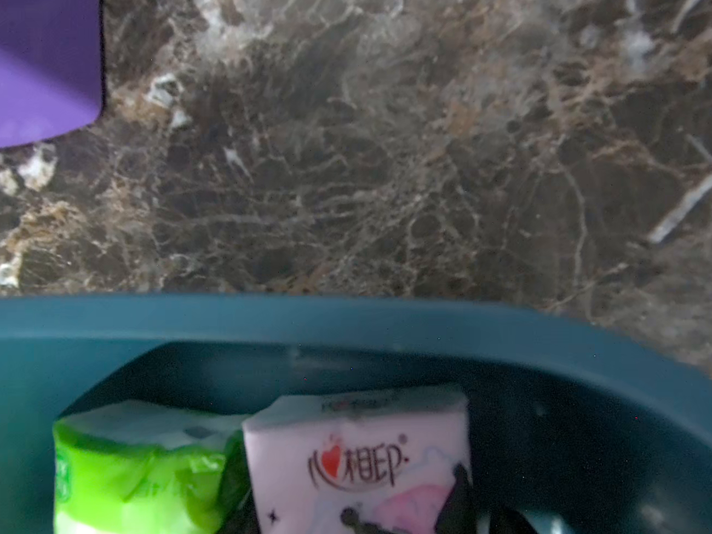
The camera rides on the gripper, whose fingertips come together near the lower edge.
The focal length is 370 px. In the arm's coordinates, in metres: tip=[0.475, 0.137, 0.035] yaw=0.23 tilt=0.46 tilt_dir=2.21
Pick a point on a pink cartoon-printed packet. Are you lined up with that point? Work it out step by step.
Pink cartoon-printed packet: at (363, 516)
Where the gripper would land: (372, 522)
Offset right in the picture ~ 0.002 m
Offset up in the picture ~ 0.014 m
Picture right, in the arm's axes = (cos(yaw), sin(yaw)) = (cos(0.23), sin(0.23)) = (0.974, 0.228)
Picture up, in the arm's axes = (-sin(yaw), cos(yaw)) = (-0.228, 0.974)
Move = offset right * picture right + offset up * picture up = 0.002 * (0.974, 0.228) + 0.014 * (-0.228, 0.974) = (-0.001, 0.014) m
New position = tip + move = (0.475, 0.137) + (-0.001, 0.014) = (0.474, 0.151) m
Distance to move = sqrt((-0.001)**2 + 0.014**2) = 0.014 m
Lined up (within 0.02 m)? 0.014 < 0.02, so yes
